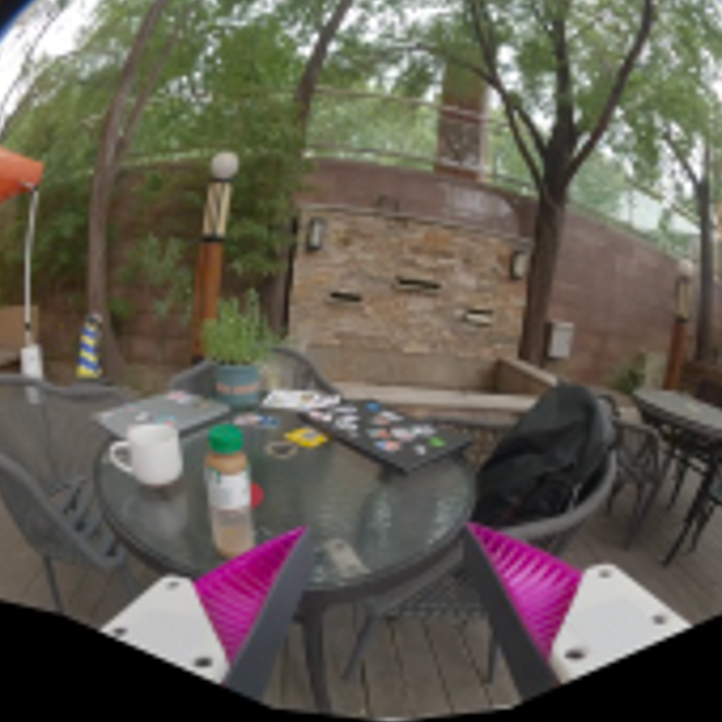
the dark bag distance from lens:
0.69 m
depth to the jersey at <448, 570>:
not in this picture
